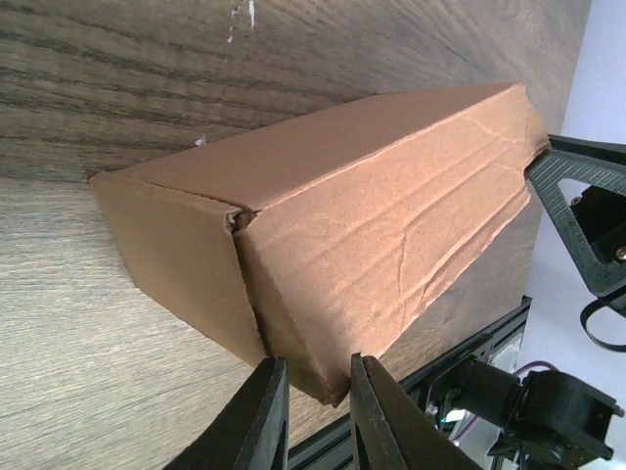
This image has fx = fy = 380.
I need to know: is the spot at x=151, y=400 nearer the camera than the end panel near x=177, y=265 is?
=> No
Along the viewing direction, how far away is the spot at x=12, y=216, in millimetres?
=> From the viewpoint of this photo, the spot at x=12, y=216 is 126mm away.
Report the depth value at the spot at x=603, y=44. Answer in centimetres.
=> Relative to the camera, the spot at x=603, y=44 sits at a depth of 60.6cm.
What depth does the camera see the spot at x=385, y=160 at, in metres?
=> In this image, the depth of the spot at x=385, y=160 is roughly 0.114m.
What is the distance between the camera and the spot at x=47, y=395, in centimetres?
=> Looking through the camera, the spot at x=47, y=395 is about 14.6cm away.
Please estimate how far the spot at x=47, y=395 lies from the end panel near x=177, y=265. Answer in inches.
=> Going straight from the spot at x=47, y=395 to the end panel near x=177, y=265 covers 3.4in.
